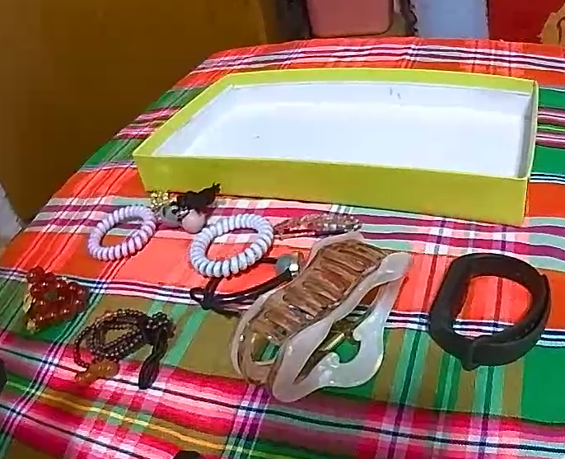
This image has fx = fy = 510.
Which of the point at (x=325, y=189) and the point at (x=187, y=59) is at the greater distance from the camera? Answer: The point at (x=187, y=59).
Which one is closer to the lens, the point at (x=441, y=206) or the point at (x=25, y=63), in this image? Answer: The point at (x=441, y=206).
What depth does the camera see the point at (x=343, y=29) at? No need to be exact. Answer: Roughly 44 inches.
